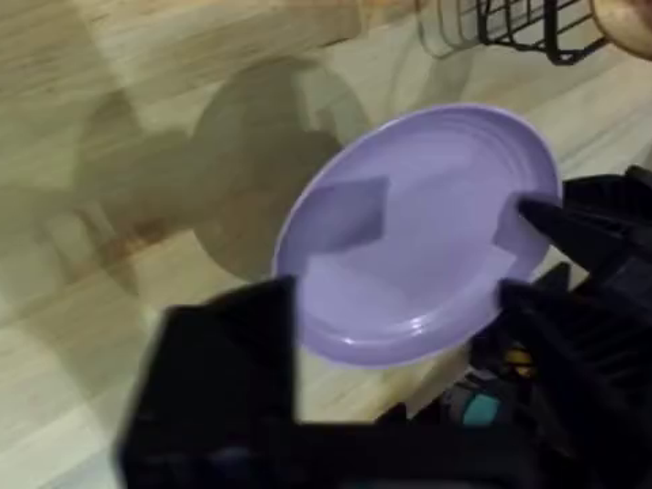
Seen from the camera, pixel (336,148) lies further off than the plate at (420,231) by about 120 mm.
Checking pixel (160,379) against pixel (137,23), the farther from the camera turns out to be pixel (137,23).
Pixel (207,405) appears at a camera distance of 111 mm.
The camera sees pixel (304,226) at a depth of 270 mm.
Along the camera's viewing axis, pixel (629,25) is 269 mm out.
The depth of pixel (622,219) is 277 mm.
